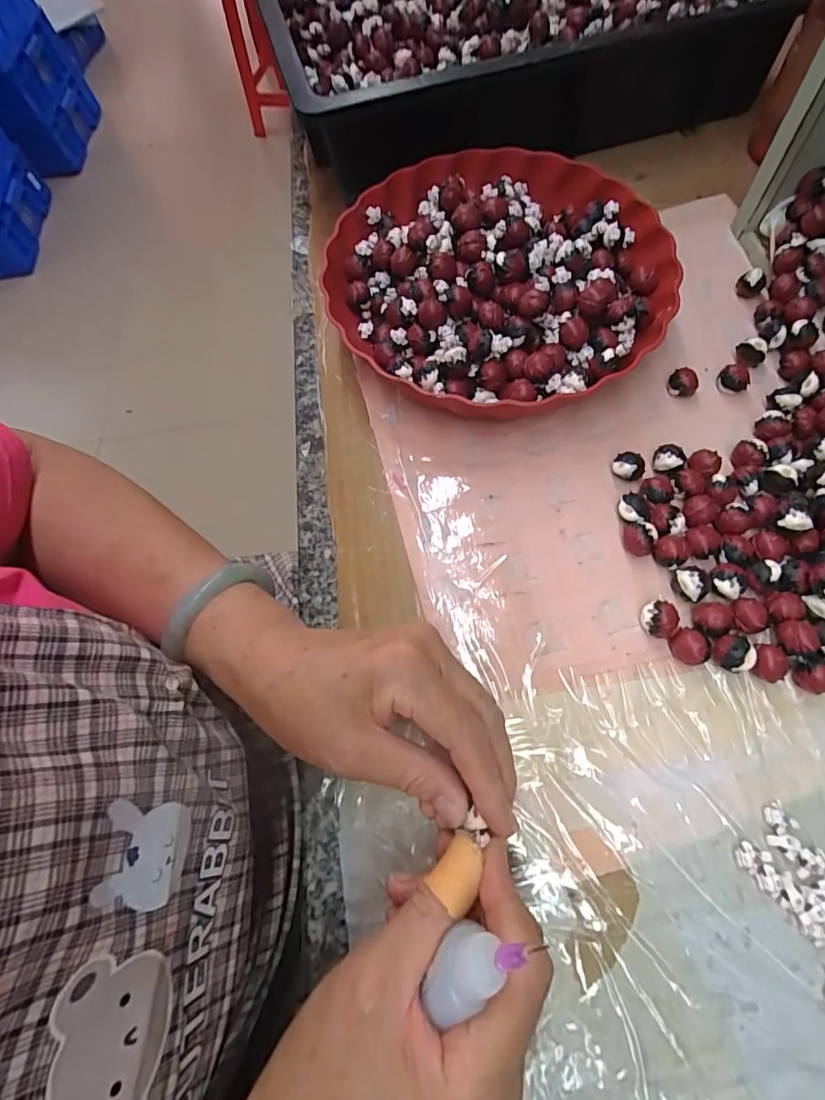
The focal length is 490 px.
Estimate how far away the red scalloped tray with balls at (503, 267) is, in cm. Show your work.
Edges: (322, 283), (682, 283)
Real size ≈ 26.3 cm
Size in pixels = 682 − 322 = 360 px
Depth = focal length × real size / size in pixels = 490 × 26.3 / 360 = 35.8 cm
